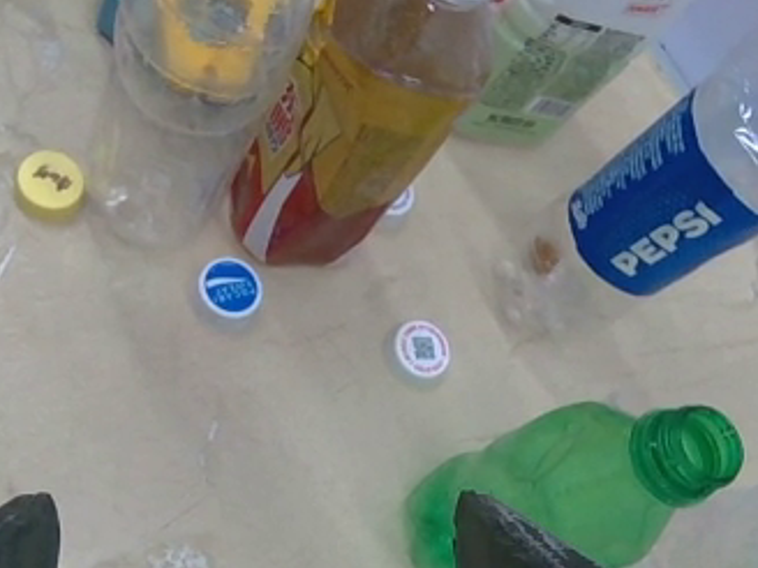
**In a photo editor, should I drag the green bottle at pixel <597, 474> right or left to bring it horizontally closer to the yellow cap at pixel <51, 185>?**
left

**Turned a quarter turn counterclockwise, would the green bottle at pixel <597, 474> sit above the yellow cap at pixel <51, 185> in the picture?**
yes

